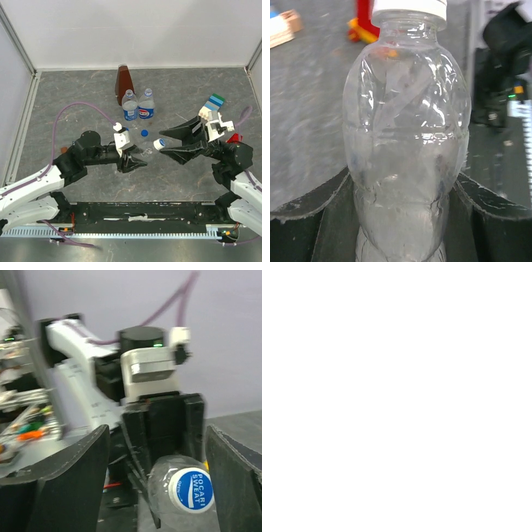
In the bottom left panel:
Looking through the camera, the white cap at x=192, y=489 is about 0.148 m away.
Point x=194, y=510 has a depth from the camera of 0.145 m.
The depth of point x=142, y=453 is 0.243 m.
Seen from the camera, point x=51, y=302 lies at a depth of 0.742 m.
